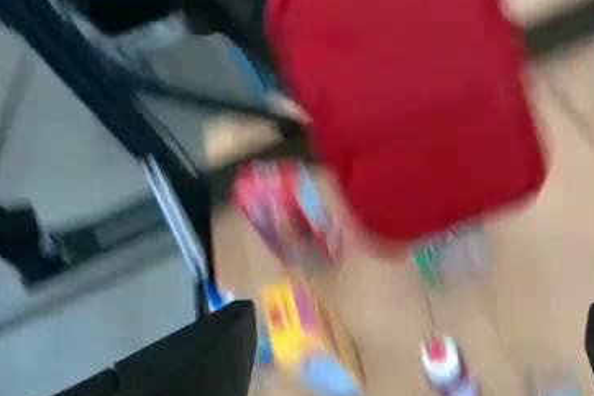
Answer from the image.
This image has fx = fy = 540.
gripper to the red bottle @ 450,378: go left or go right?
Looks like right.

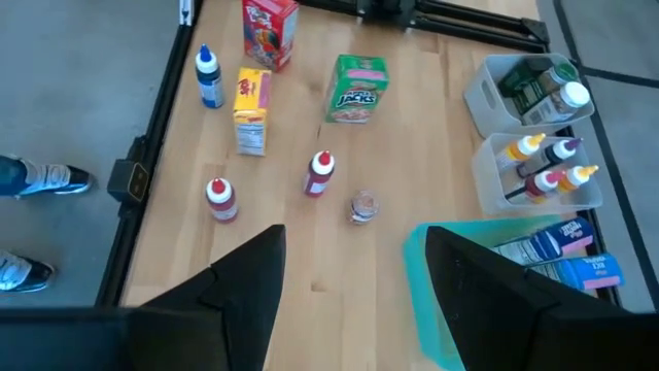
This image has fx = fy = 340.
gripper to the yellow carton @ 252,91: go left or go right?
Looks like left.

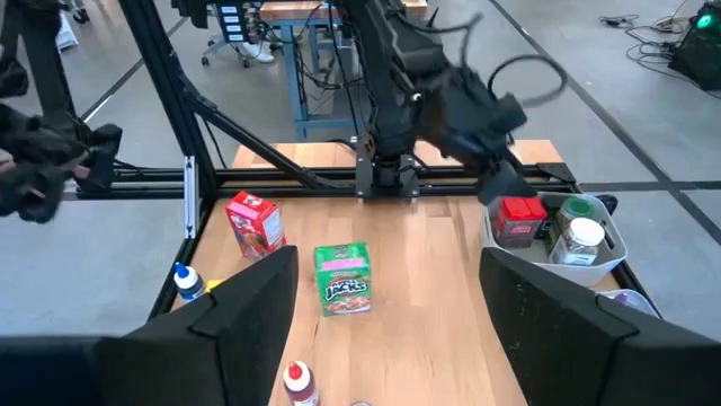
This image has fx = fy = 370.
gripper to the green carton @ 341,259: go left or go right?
Looks like left.

